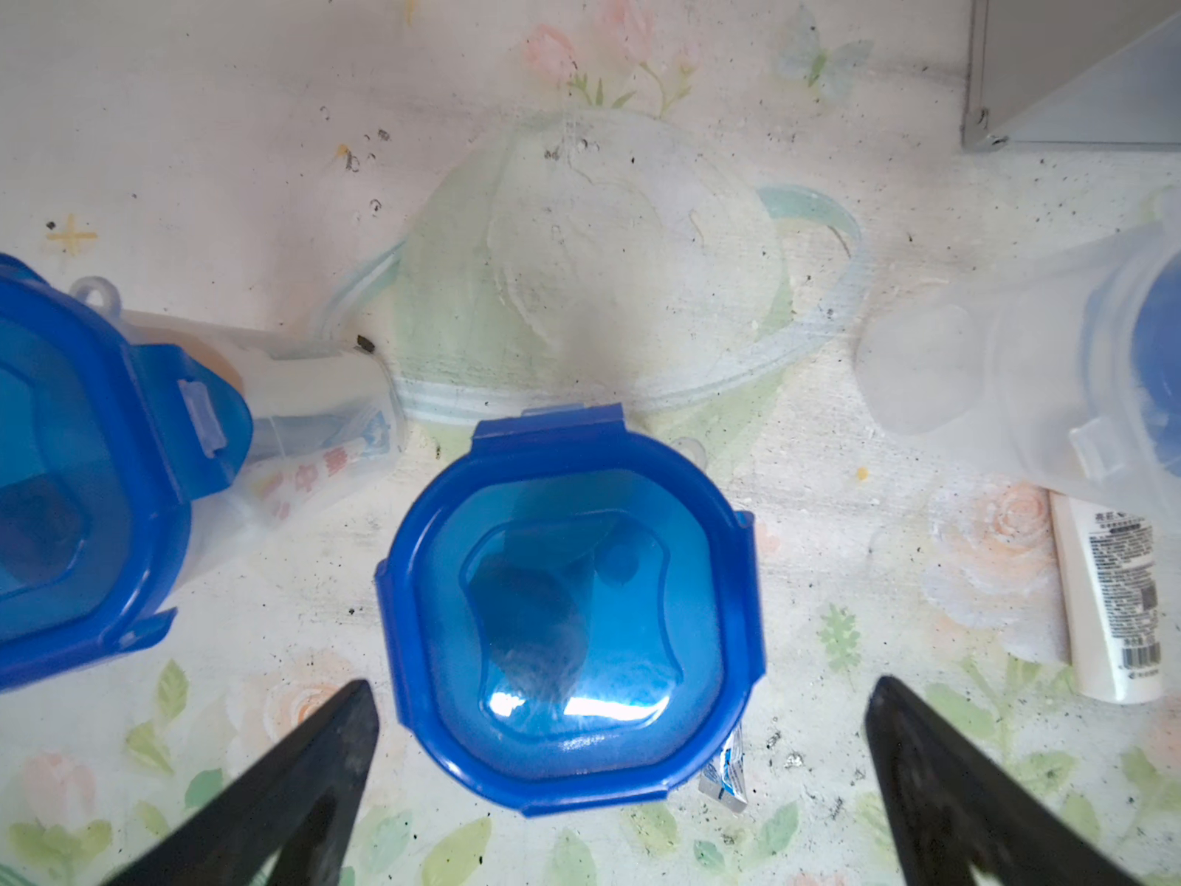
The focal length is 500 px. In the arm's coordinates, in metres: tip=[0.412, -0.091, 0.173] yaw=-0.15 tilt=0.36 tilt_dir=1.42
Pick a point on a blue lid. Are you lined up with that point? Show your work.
Blue lid: pixel (572, 613)
Where the gripper would land: (628, 664)
Offset right in the picture ≈ -0.013 m
Offset up in the picture ≈ 0.011 m
Picture right, in the arm's axes = (cos(yaw), sin(yaw)) = (cos(-0.15), sin(-0.15)) = (0.989, -0.149)
Picture up, in the arm's axes = (-sin(yaw), cos(yaw)) = (0.149, 0.989)
Move = offset right × picture right + offset up × picture up = -0.013 × (0.989, -0.149) + 0.011 × (0.149, 0.989) = (-0.011, 0.013) m
New position = tip + move = (0.412, -0.091) + (-0.011, 0.013) = (0.401, -0.078) m
Distance to move = √((-0.011)² + 0.013²) = 0.017 m
Lined up (within 0.02 m)? 0.017 < 0.02, so yes
